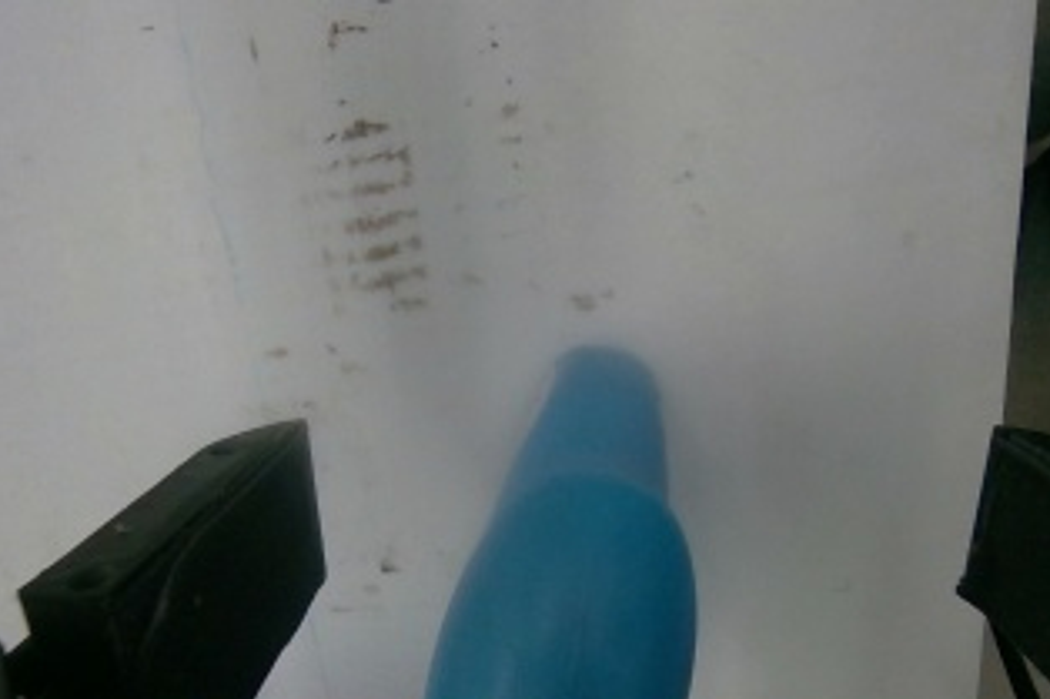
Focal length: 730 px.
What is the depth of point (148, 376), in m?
0.301
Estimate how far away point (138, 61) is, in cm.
26.7
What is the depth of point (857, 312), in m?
0.278
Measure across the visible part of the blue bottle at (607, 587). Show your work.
Physical size ≈ 4.6 cm
Opposite edges: (468, 565), (693, 602)
Size in pixels = √((693 - 468)² + (602 - 565)²) = 228 px
